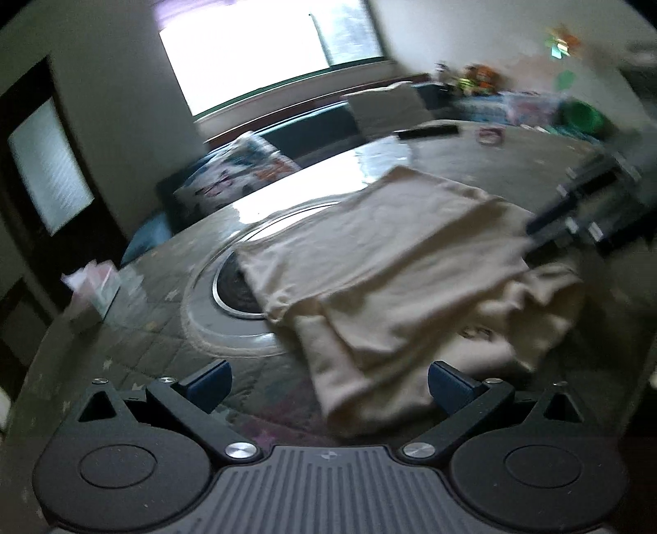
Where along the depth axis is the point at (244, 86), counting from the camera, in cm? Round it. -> approximately 223 cm
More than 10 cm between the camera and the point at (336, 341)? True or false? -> true
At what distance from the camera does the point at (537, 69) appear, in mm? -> approximately 1293 mm
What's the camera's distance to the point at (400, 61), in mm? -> approximately 2402 mm
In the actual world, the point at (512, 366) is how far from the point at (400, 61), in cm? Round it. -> approximately 332 cm
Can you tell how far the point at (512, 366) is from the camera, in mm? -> approximately 147 mm
